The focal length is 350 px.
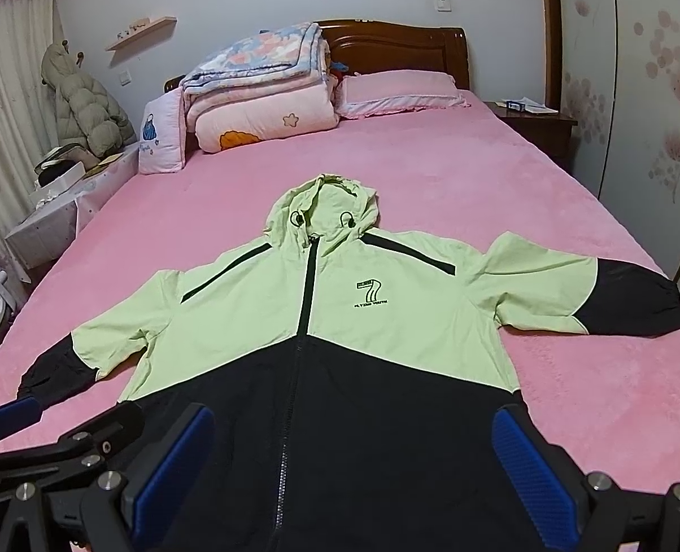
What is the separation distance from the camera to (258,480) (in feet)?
1.018

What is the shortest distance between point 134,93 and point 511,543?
8.752ft

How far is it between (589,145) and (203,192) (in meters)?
1.861

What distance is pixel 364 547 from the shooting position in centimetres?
24.2

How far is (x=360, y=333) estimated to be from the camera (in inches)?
18.38

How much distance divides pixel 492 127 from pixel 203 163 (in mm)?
1165

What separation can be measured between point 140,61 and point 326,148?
1679mm

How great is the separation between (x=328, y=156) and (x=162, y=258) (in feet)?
1.999

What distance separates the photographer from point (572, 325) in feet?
1.296

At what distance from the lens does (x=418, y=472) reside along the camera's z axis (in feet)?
0.970

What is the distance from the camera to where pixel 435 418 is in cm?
34.0

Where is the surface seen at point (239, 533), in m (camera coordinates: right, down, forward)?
(-0.105, 0.253, 0.263)

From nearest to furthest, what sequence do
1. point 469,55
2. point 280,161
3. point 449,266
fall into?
point 449,266, point 280,161, point 469,55

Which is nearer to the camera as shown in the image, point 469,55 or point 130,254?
point 130,254

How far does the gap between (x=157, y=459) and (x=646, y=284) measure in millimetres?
665

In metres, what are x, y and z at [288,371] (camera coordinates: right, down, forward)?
(-0.067, 0.121, 0.425)

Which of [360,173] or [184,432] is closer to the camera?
[184,432]

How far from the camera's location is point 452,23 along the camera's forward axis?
1.488m

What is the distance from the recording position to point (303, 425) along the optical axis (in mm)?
359

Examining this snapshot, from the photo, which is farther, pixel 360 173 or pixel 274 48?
pixel 274 48

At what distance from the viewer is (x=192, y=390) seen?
415mm

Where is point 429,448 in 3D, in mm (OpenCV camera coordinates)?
(92, 176, 315)

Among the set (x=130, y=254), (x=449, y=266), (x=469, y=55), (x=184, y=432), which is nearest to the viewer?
(x=184, y=432)
